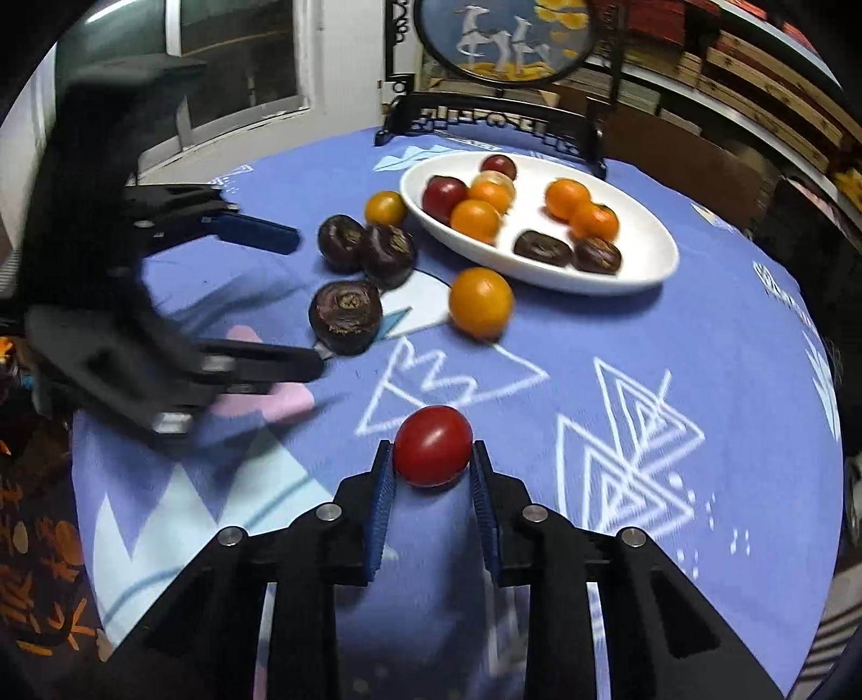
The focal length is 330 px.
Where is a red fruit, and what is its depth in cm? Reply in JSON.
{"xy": [432, 450], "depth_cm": 11.2}
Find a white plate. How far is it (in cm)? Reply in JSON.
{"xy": [651, 256], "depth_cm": 23.6}
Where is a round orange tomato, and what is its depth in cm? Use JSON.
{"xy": [477, 219], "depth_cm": 21.0}
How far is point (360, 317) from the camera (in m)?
0.17
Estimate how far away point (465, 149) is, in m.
0.45
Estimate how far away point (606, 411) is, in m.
0.16
